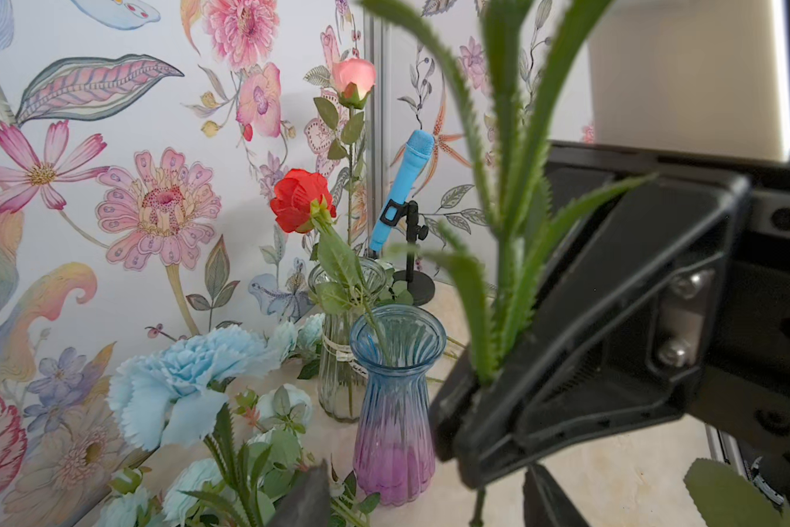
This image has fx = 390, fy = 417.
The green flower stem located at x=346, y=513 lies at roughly 45.5 cm from the camera.
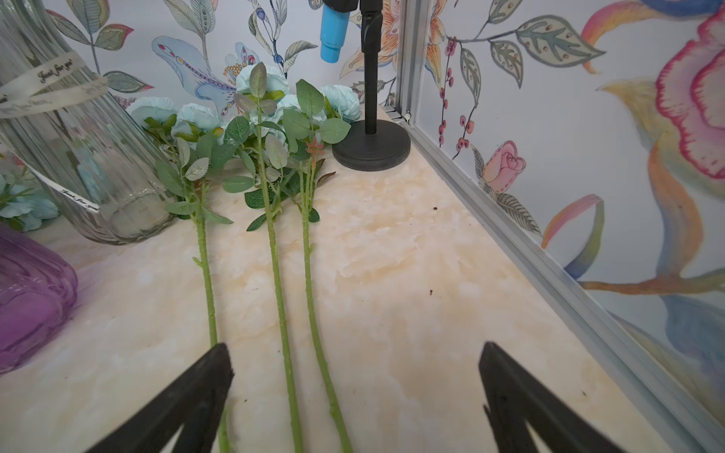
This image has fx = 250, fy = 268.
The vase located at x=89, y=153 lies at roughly 20.7 cm from the camera.
